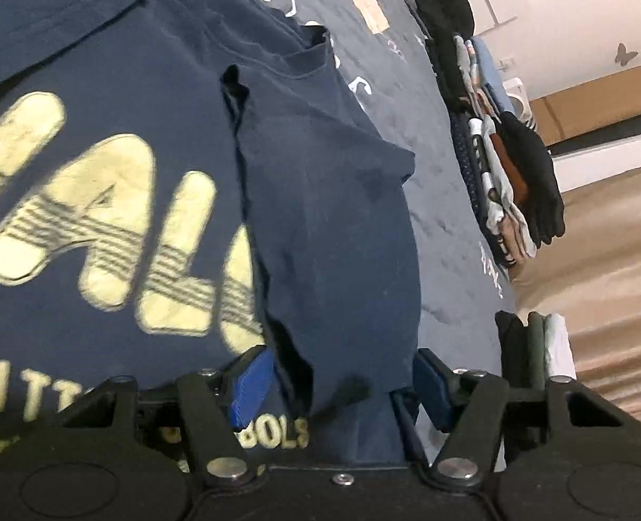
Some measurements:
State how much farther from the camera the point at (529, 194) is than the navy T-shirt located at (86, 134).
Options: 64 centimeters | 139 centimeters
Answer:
64 centimeters
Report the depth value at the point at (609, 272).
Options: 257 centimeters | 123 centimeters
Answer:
123 centimeters
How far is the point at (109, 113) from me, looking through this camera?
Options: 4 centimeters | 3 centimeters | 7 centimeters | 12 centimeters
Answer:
12 centimeters
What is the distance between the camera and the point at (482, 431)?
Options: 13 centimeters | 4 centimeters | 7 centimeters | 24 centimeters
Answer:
7 centimeters
